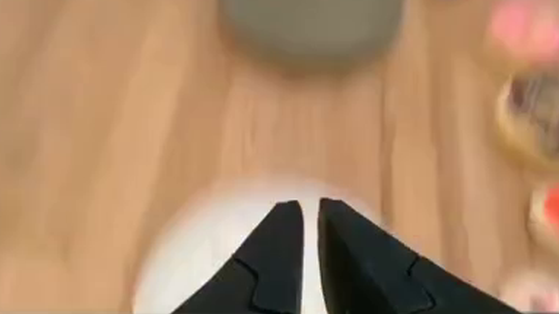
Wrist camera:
The forward distance from the fingertips along the tool axis to the grey plate at (x=310, y=0) is 16.4 inches.
Centering the tool tip on the grey plate at (x=310, y=0) calls for a sideways translation of 1.5 inches right.
